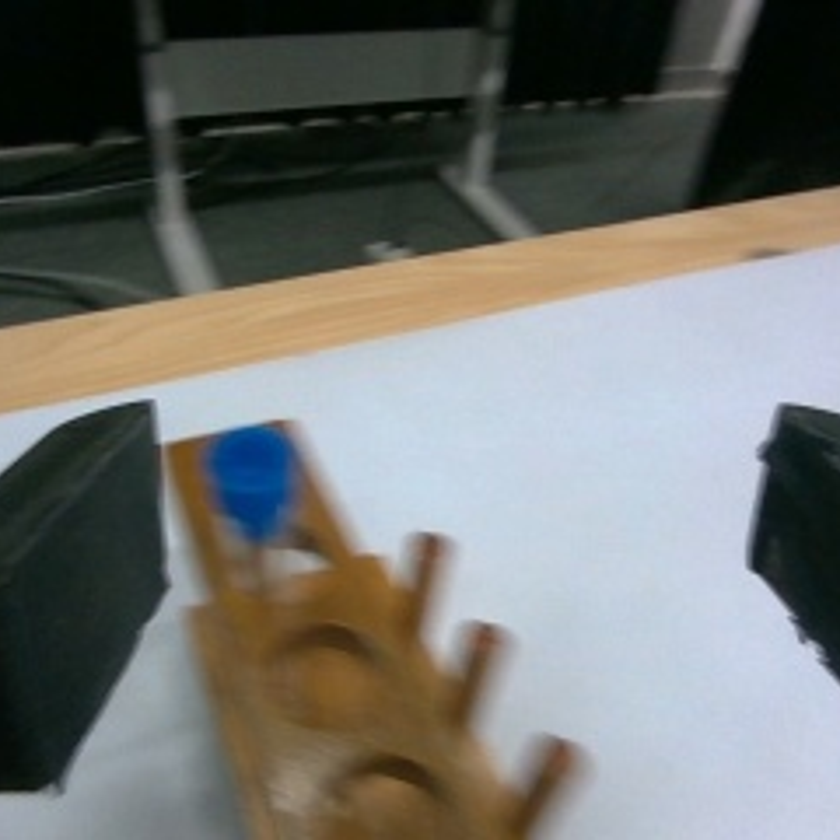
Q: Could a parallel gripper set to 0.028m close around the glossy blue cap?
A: Yes.
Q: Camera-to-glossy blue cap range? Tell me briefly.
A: Depth: 0.14m.
